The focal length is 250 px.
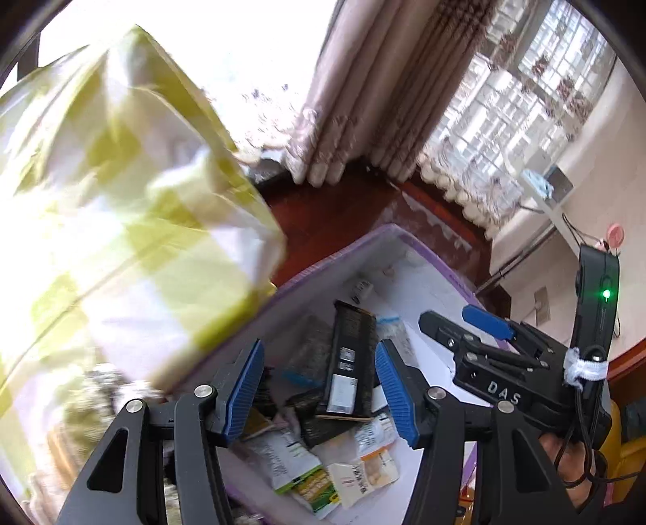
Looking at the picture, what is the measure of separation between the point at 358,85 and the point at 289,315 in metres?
0.885

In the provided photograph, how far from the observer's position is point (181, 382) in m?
0.140

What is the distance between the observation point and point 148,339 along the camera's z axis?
0.124 metres

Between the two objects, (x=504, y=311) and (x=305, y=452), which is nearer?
(x=305, y=452)

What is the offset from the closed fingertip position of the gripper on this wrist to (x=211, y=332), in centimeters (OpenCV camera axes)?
(-6.7, -0.2, 1.3)

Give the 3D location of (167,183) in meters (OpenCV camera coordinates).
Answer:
(-0.120, -0.076, 0.161)

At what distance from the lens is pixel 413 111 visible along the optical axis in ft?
3.519

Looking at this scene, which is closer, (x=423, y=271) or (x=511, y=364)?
(x=511, y=364)

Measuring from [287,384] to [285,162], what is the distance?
104.2cm

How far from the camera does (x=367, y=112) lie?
0.873 metres

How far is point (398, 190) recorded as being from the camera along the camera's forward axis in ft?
5.340

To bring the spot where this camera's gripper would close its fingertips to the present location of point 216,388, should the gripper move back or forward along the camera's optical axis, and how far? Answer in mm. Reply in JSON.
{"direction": "back", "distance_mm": 55}

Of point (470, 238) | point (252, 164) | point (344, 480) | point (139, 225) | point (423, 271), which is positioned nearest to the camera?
point (139, 225)

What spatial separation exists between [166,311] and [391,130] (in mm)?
1490

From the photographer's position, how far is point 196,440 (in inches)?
2.04

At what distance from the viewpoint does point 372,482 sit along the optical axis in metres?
0.208

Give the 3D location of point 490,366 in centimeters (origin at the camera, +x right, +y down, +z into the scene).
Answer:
(9.3, 4.8, 10.6)

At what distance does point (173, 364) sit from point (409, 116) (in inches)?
58.69

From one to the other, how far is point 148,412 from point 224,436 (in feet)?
0.099

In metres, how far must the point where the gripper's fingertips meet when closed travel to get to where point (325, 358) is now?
0.143

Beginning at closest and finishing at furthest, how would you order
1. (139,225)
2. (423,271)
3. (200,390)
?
(200,390) < (139,225) < (423,271)

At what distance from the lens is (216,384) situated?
0.263 ft

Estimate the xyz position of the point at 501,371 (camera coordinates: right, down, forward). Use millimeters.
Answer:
(100, 50, 103)

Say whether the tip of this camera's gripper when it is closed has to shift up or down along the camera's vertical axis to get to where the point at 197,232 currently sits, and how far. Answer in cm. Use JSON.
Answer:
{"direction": "up", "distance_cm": 7.0}

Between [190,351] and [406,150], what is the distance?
150.4cm

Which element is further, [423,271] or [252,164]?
[252,164]

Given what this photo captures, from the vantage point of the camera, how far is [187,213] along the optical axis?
166mm
